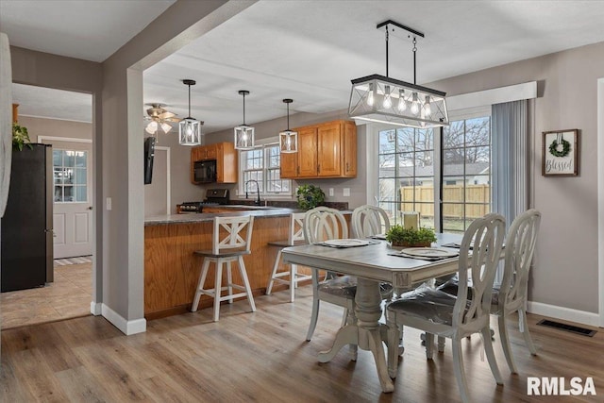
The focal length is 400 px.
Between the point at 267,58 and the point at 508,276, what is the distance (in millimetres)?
2623

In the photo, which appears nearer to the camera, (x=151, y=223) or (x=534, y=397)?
(x=534, y=397)

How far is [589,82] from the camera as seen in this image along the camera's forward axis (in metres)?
3.36

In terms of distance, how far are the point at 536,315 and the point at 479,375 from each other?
61.3 inches

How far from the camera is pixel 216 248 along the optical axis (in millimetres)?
3594

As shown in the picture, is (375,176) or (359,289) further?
(375,176)

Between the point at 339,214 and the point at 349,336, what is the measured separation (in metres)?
1.08

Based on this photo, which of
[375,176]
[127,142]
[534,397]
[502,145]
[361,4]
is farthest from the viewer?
[375,176]

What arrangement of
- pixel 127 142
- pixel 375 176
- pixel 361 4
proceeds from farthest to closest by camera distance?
1. pixel 375 176
2. pixel 127 142
3. pixel 361 4

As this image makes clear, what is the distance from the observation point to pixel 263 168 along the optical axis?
7113 mm

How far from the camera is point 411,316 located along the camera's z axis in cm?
225

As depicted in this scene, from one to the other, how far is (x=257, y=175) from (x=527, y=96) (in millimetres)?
4671

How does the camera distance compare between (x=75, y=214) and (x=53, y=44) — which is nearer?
(x=53, y=44)

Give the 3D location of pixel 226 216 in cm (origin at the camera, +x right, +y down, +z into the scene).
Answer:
(-76, 15, 407)

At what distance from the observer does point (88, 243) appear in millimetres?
6922

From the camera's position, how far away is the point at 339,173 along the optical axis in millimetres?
5328

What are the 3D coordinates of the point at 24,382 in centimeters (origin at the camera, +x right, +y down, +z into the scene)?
(-164, 107, 238)

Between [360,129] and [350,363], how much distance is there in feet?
11.1

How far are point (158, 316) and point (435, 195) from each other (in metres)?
3.08

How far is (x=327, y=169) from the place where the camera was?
5.45 metres

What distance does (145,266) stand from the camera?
3531 mm

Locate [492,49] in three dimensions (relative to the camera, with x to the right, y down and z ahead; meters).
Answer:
(1.62, -1.29, 3.45)

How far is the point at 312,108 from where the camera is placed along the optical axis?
220 inches
